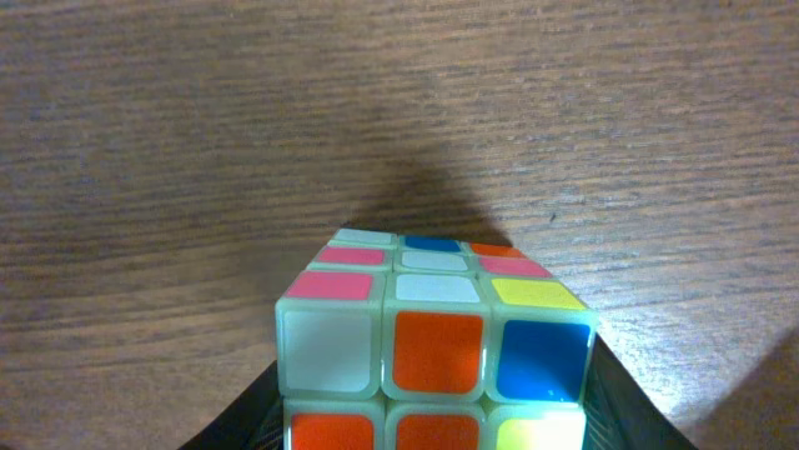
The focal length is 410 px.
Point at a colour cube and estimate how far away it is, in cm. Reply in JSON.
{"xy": [431, 323], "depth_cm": 7.5}
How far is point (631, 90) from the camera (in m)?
0.119
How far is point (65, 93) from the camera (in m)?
0.116
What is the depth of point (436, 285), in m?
0.085
